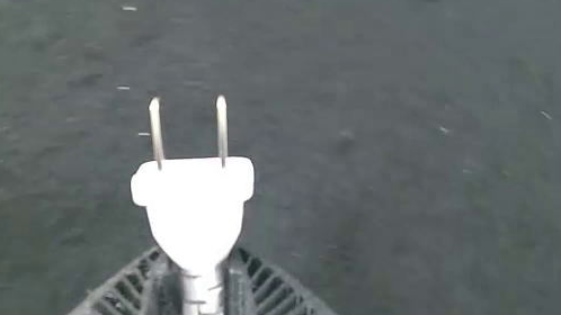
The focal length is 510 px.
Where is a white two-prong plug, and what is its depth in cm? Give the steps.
Location: (193, 199)
Opposite edges: (132, 193), (241, 219)
Size in pixels = √((241 - 132)² + (219 - 193)²) = 112 px
Actual size ≈ 2.5 cm
Distance = focal length × actual size / size in pixels = 510 × 2.5 / 112 = 11.4 cm
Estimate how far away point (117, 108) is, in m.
0.21
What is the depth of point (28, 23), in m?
0.22
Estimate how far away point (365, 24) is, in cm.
22.9
